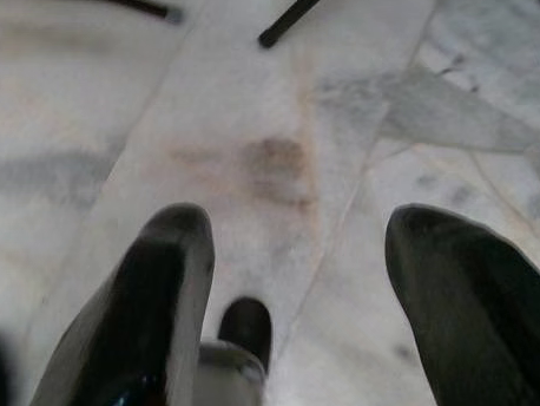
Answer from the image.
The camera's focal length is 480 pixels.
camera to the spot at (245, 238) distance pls 64.2 cm.
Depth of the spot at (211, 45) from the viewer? 68.3 cm.
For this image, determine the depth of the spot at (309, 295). 63.7 cm.
